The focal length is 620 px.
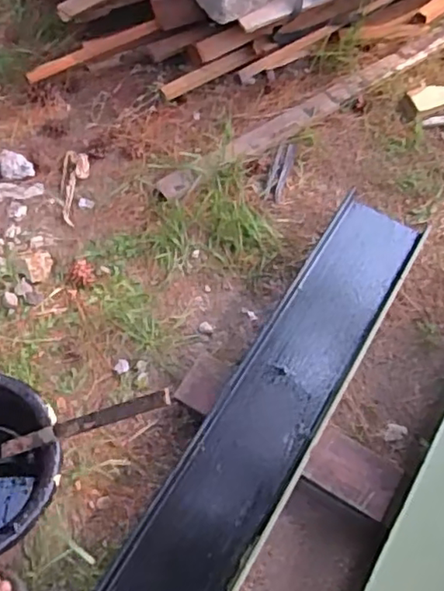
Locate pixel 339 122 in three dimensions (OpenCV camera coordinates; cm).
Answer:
(25.3, -37.5, 133.0)

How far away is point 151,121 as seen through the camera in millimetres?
1278

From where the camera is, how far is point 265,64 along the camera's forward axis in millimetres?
1303

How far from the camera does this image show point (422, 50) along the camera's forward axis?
4.763 feet

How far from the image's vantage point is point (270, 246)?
1159mm

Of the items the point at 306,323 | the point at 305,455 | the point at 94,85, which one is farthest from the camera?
the point at 94,85

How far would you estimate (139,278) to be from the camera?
110.9cm

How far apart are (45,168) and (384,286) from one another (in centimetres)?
68.4

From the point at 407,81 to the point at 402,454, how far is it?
0.86 meters

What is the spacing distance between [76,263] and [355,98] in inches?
28.28

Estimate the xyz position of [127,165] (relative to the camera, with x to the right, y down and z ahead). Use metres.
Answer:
(-0.188, -0.259, 1.216)

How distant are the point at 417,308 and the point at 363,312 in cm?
19.3

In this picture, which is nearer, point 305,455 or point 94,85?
point 305,455

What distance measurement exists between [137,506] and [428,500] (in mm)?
413

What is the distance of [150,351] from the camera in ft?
3.40

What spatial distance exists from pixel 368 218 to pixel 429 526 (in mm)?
521

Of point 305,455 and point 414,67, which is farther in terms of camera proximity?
point 414,67

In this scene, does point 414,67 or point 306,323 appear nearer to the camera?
point 306,323

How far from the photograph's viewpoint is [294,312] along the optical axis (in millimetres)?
1001

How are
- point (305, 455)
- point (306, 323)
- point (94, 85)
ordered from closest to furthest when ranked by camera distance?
point (305, 455) → point (306, 323) → point (94, 85)

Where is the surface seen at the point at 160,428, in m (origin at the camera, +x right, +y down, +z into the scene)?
(-0.098, 0.210, 0.982)

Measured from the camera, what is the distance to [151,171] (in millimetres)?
1202

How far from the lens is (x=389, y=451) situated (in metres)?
1.01
